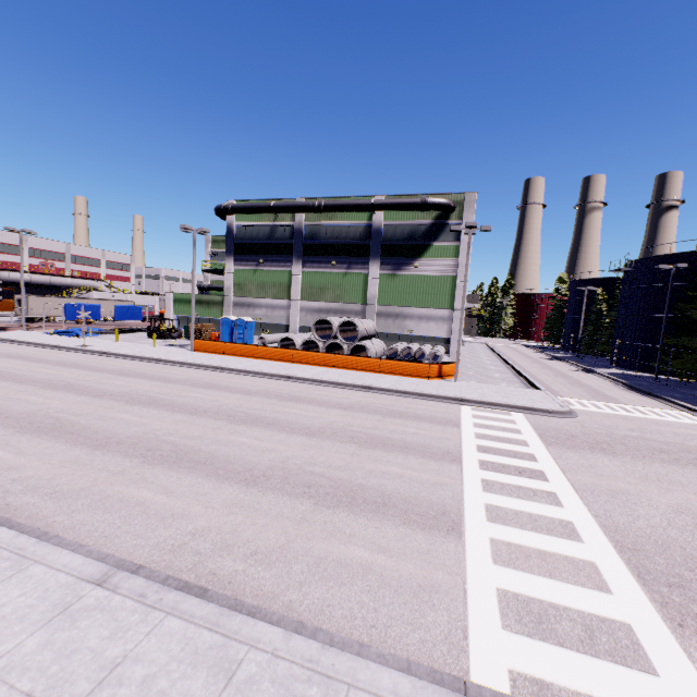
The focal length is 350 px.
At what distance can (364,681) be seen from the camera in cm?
389

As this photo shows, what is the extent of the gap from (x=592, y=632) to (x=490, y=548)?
1.90 meters

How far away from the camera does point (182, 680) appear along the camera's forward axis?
379cm

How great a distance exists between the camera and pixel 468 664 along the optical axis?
4445 mm

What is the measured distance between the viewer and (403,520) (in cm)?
750

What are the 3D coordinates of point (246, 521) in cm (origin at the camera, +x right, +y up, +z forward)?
(-207, -352, 710)

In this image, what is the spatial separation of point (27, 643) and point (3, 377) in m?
18.9

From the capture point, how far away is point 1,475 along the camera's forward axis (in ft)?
26.9

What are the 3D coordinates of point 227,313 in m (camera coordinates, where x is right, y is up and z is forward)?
(-13.23, 3.86, 37.97)

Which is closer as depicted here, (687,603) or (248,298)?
(687,603)

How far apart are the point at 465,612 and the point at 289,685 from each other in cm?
281

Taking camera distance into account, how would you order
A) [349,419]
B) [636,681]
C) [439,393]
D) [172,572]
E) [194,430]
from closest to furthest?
[636,681]
[172,572]
[194,430]
[349,419]
[439,393]

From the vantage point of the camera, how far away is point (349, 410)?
1566cm

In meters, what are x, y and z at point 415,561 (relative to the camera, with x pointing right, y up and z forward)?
(1.20, -3.83, 6.26)

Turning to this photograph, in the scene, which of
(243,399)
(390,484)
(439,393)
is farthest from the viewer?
(439,393)

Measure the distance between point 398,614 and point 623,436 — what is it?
14290mm

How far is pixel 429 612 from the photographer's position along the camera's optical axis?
17.0ft

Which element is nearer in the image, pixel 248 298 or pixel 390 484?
pixel 390 484

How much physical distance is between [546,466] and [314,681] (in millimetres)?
9569

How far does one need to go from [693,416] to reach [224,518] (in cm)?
2428

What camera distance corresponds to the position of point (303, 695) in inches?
147

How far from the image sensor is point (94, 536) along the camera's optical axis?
6.34 m
